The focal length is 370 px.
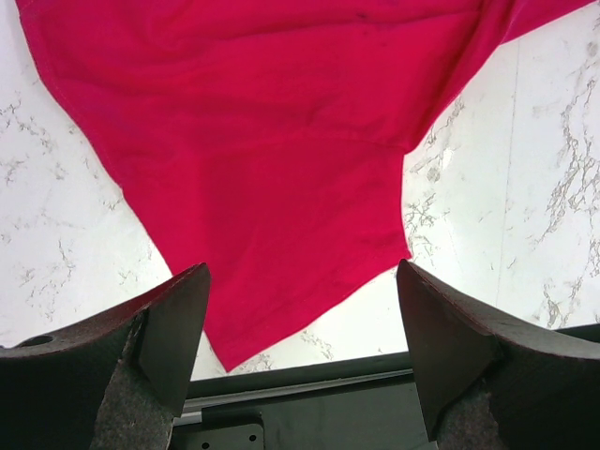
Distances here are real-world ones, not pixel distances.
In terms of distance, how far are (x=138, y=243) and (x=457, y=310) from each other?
249 millimetres

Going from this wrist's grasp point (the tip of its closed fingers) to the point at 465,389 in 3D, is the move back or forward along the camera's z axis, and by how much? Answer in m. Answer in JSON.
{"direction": "back", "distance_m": 0.063}

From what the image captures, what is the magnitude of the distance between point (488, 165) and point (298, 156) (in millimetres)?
179

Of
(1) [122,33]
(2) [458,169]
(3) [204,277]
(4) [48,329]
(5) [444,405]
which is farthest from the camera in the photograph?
(2) [458,169]

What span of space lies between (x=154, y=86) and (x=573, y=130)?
0.375 m

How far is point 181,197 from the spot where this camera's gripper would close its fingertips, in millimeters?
163

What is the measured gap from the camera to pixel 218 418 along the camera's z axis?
12.57 inches

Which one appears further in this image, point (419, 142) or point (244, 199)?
point (419, 142)

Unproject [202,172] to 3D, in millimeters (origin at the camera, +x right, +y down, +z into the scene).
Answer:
(-78, -40, 277)

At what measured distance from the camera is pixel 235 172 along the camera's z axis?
28.3cm

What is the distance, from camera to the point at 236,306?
30.3cm

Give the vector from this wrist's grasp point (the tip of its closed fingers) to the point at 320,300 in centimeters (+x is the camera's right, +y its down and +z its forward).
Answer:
(1.5, 4.5, 17.0)

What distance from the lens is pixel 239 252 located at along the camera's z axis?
296 mm

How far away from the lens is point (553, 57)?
33.0 centimetres

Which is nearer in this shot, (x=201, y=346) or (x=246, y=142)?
(x=246, y=142)

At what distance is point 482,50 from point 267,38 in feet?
0.596

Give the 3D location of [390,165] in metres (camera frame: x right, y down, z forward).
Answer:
(0.072, -0.052, 0.310)

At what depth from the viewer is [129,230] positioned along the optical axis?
27.5cm

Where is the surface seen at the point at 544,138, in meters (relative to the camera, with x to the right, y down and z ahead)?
(0.226, -0.083, 0.344)

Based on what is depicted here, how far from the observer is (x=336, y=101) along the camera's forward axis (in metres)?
0.289

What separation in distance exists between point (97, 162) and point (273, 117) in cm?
13.2

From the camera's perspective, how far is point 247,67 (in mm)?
268

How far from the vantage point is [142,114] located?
0.258m

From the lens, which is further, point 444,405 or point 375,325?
point 375,325

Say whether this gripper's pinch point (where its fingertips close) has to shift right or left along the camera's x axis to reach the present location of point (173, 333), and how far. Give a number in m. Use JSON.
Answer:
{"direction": "left", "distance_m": 0.037}

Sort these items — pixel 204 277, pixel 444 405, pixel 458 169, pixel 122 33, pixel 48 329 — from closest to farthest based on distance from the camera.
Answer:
pixel 444 405 < pixel 204 277 < pixel 122 33 < pixel 48 329 < pixel 458 169

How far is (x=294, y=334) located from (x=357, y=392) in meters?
0.089
